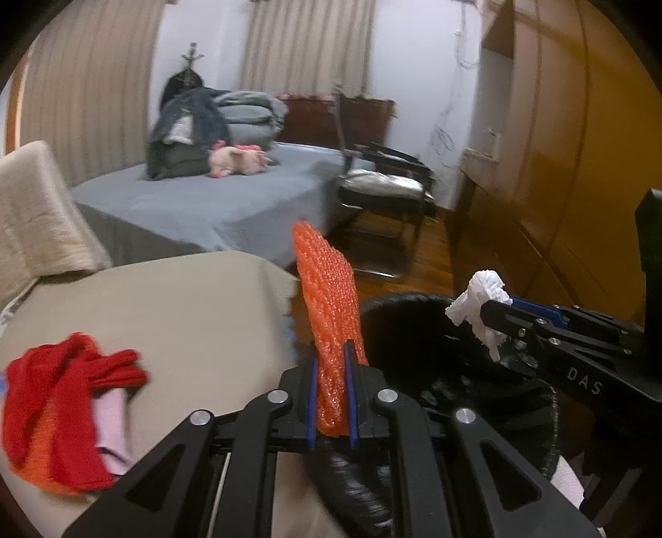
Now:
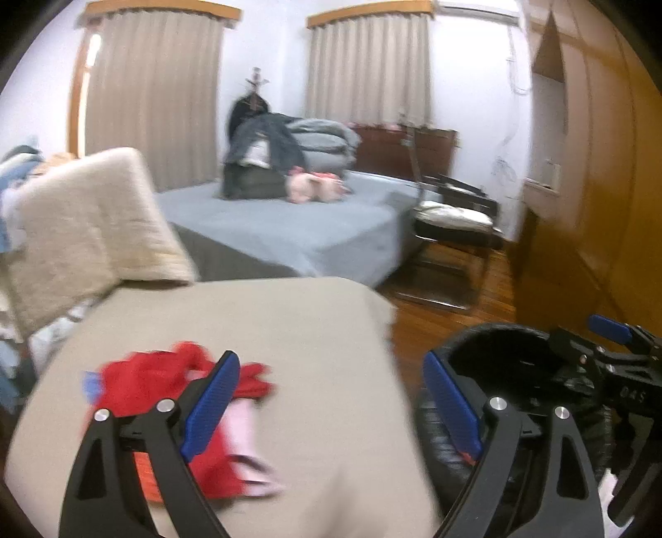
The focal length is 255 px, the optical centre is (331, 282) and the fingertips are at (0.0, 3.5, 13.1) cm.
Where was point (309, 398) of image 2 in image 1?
[182, 384]
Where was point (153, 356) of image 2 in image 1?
[39, 350]
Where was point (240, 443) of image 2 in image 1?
[107, 435]
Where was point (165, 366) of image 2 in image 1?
[47, 359]
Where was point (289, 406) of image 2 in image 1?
[162, 393]
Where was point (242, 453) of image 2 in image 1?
[104, 445]
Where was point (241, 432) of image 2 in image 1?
[109, 423]
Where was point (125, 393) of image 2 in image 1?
[18, 388]
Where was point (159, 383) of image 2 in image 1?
[41, 376]
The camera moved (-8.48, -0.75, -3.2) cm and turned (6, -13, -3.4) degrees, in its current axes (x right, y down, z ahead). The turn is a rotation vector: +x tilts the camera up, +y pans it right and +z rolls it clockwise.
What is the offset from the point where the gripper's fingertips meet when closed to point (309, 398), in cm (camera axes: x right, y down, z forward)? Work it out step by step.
Same point in image 1: (182, 384)
Lens distortion: too large to triangulate
Depth ≈ 26.6 cm
Right of the camera ≈ -2.5 cm
Down from the camera ≈ 13.1 cm
Offset = (right, down, depth) - fingertips = (-2.5, 13.1, 26.6) - (0.0, 3.5, 13.1) = (-2.5, 9.6, 13.5) cm
If I closed now, would that point be between the fingertips? no
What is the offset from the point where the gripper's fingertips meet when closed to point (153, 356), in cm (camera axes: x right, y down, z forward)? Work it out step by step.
Same point in image 1: (39, 350)
Lens distortion: too large to triangulate
Depth ≈ 19.7 cm
Right of the camera ≈ -17.4 cm
Down from the camera ≈ 7.3 cm
Offset = (right, down, depth) - fingertips = (-17.4, 7.3, 19.7) - (0.0, 3.5, 13.1) = (-17.4, 3.8, 6.6) cm
If I closed now, would that point be between the fingertips? no
